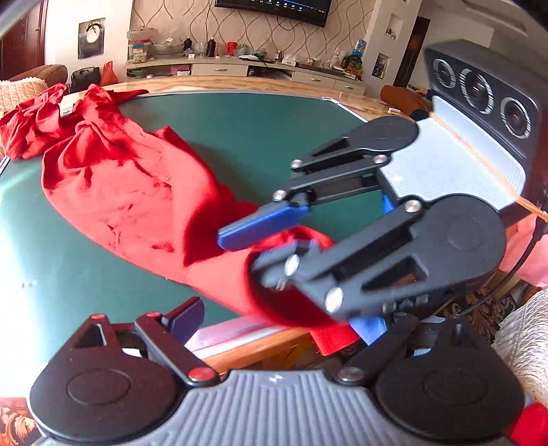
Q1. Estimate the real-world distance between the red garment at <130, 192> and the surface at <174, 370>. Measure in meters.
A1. 0.238 meters

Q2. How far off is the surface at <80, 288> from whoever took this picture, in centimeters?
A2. 16.3 centimeters

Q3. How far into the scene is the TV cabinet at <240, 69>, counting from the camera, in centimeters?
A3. 175.4 centimeters

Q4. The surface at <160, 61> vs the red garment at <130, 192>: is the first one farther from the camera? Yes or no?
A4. Yes

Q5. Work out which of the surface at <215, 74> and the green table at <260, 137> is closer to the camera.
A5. The green table at <260, 137>

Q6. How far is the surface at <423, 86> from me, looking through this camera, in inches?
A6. 118.1 inches

